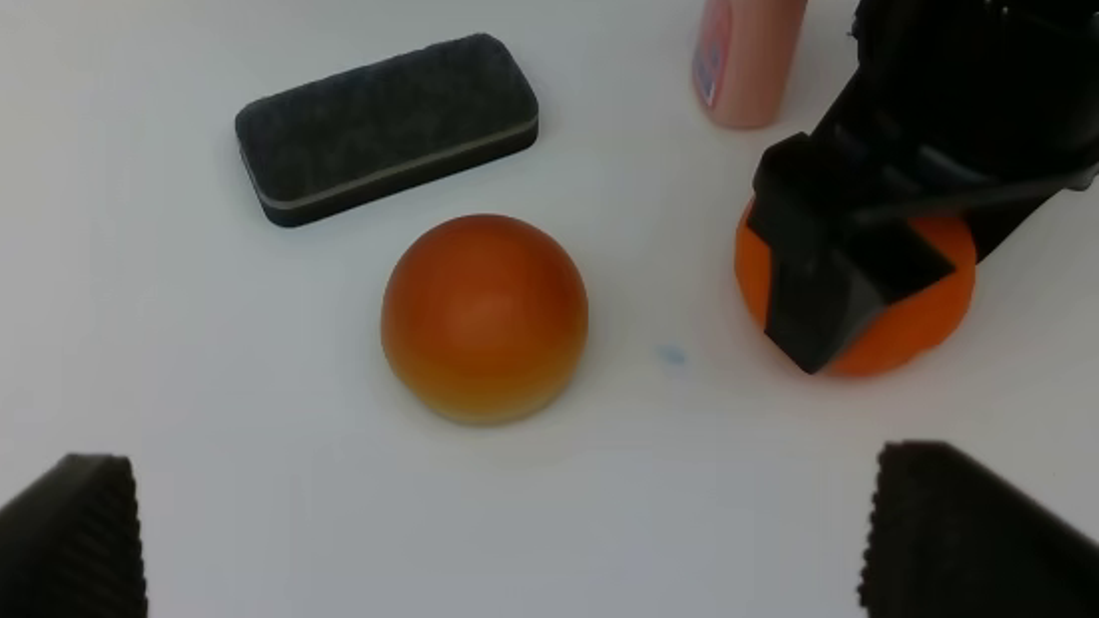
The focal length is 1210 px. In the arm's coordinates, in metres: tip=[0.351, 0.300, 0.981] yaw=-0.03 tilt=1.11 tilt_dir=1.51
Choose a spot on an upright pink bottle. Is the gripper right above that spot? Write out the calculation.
Upright pink bottle: pixel (754, 6)
Where the gripper would land: below the picture
Offset right in the picture ≈ 0.109 m
Offset up in the picture ≈ 0.268 m
Picture right, in the arm's axes = (cos(yaw), sin(yaw)) = (cos(-0.03), sin(-0.03)) = (1.000, -0.030)
Picture up, in the arm's axes = (-sin(yaw), cos(yaw)) = (0.030, 1.000)
Move = offset right × picture right + offset up × picture up = 0.109 × (1.000, -0.030) + 0.268 × (0.030, 1.000) = (0.117, 0.265) m
Goal = tip + move = (0.351, 0.300) + (0.117, 0.265) = (0.468, 0.565) m
Length of the move = √(0.117² + 0.265²) = 0.290 m
Lined up (within 0.02 m)? 0.290 ≥ 0.02, so no
